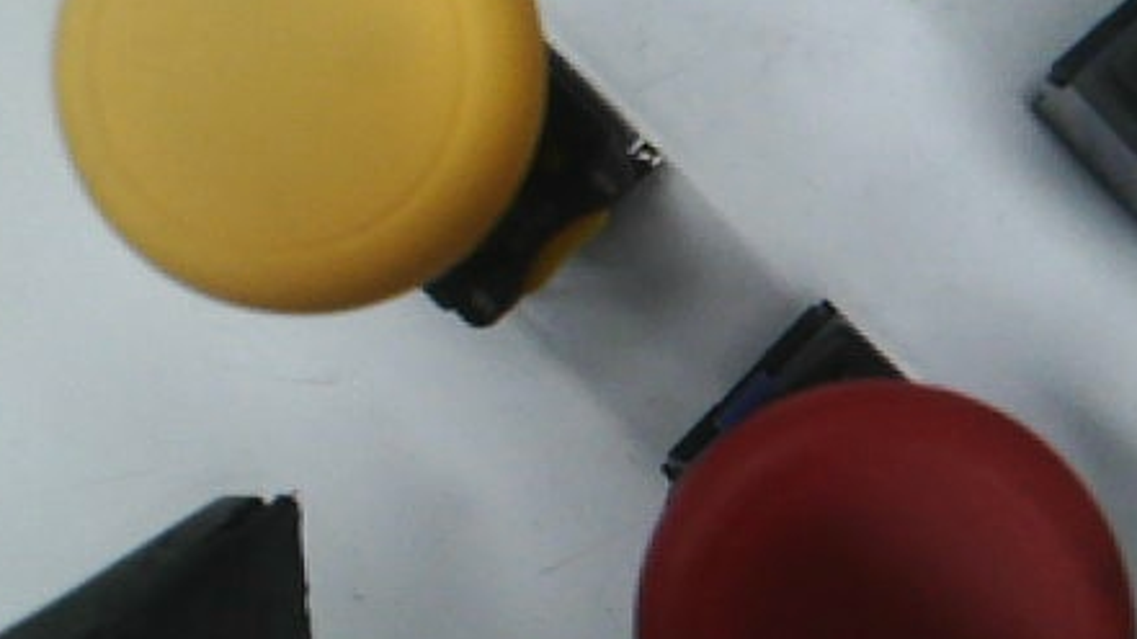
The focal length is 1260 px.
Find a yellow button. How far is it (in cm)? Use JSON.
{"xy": [300, 45], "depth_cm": 9.6}
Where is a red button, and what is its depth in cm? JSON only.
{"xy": [885, 624], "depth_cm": 9.7}
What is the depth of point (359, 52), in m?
0.096
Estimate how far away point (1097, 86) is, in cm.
13.9
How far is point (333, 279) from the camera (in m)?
0.097
